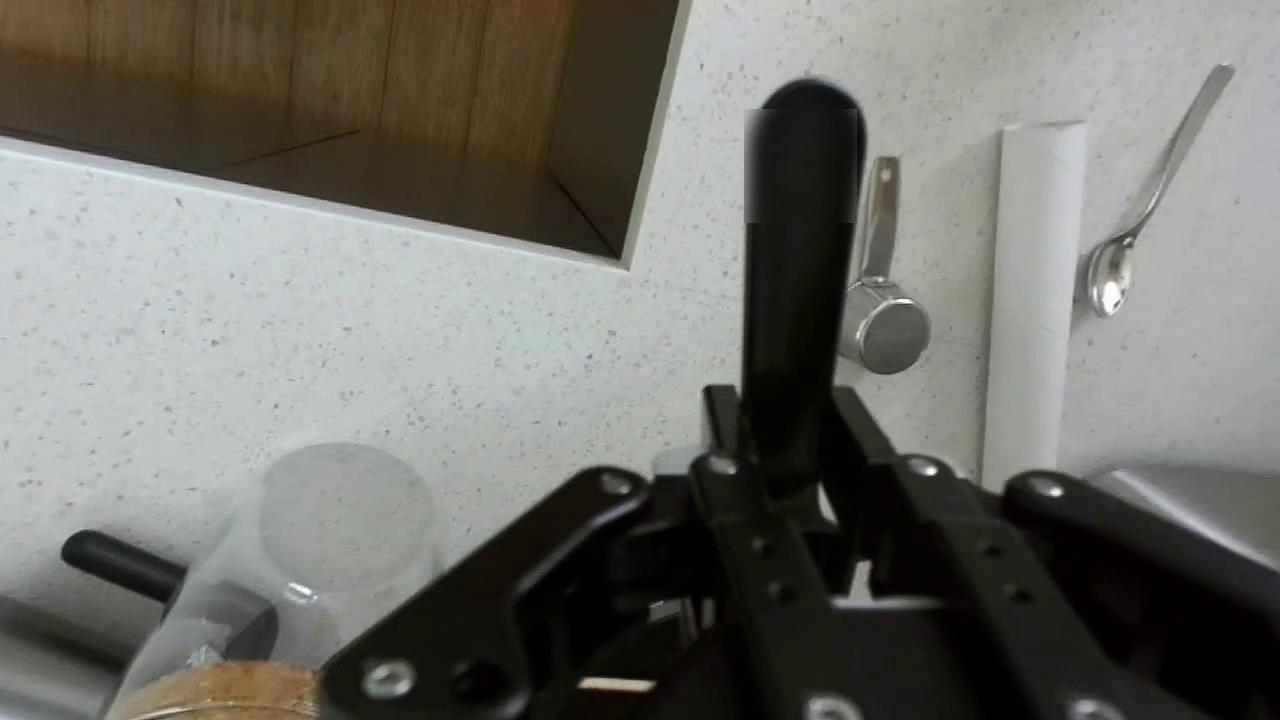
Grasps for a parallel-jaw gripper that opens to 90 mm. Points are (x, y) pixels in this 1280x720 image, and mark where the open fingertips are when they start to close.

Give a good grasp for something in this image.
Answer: [[1062, 277], [1141, 273]]

